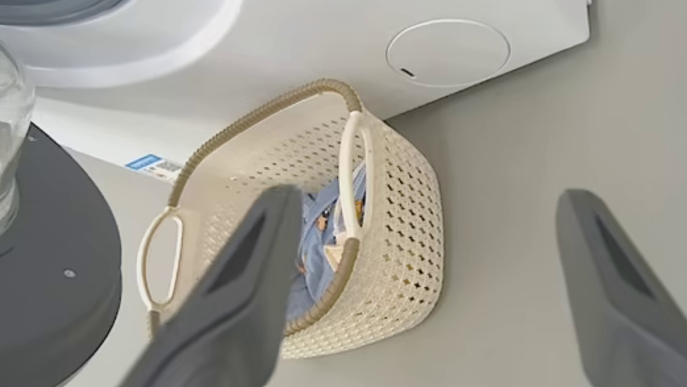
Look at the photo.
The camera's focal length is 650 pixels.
**is the surface at column 484, row 140 further away than 0.8 m from cam**
no

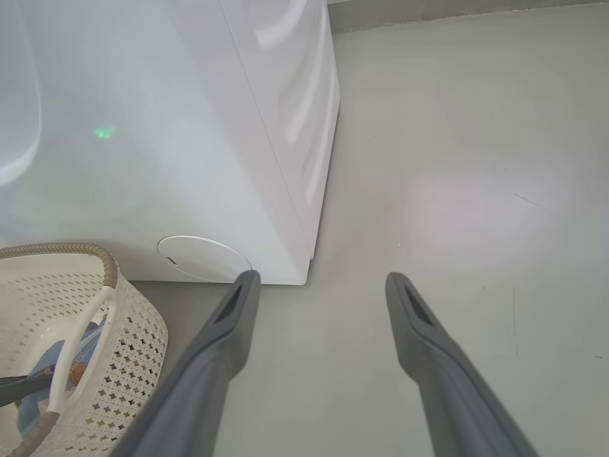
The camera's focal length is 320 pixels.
**is the surface at column 234, row 175 further away than 0.58 m from cam**
no

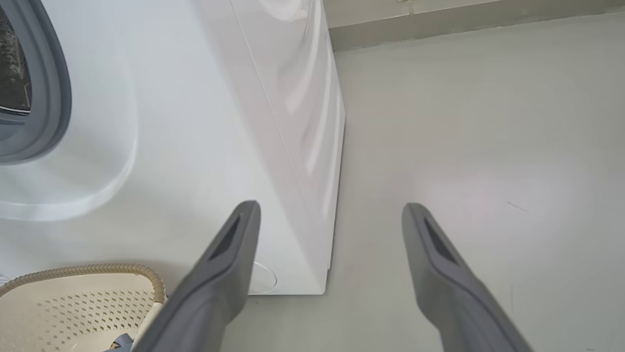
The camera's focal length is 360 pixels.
**is the surface at column 14, row 304 further away than 0.7 m from cam**
no

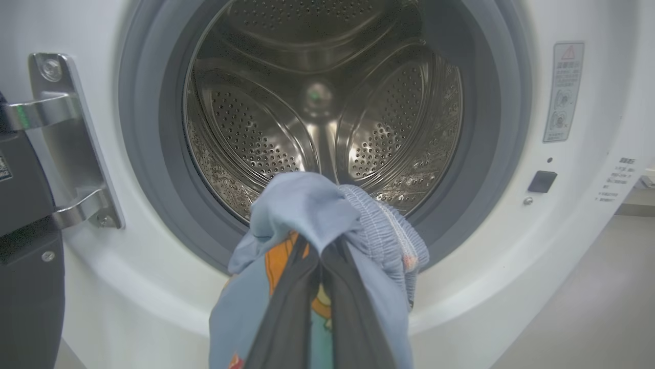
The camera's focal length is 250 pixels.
**is the surface at column 191, row 332 further away than 0.5 m from cam**
no

